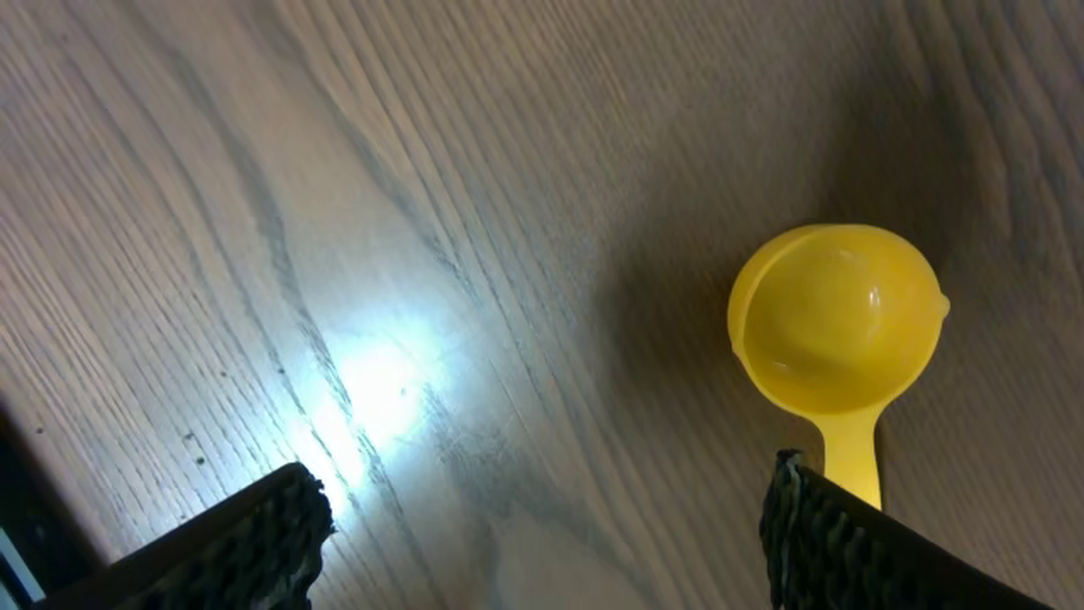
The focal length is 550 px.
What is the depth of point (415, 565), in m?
0.22
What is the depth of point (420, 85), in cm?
21.1
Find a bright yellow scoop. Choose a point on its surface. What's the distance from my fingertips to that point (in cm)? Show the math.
Where the fingertips would meet: at (541, 500), depth: about 9.5 cm
Bright yellow scoop: at (837, 310), depth: about 20.2 cm
Ahead = object depth - fingertip depth = 20.2 - 9.5 = 10.7 cm
Right of the fingertips: about 10.8 cm
Down from the fingertips: about -3.2 cm
Straight-line distance = sqrt(ahead^2 + right^2 + down^2) = sqrt(10.7^2 + 10.8^2 + (-3.2)^2) = 15.5 cm
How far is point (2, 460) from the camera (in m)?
0.23
